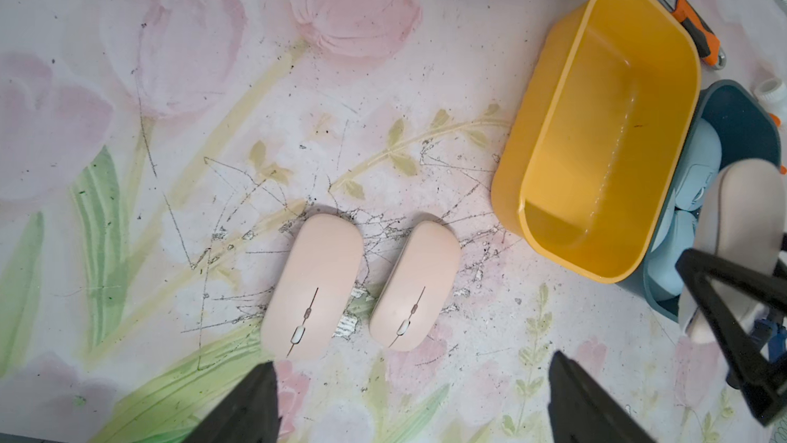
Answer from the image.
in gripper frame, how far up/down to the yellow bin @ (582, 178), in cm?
Move the gripper 8.4cm down.

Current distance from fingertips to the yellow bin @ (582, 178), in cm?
35.1cm, roughly.

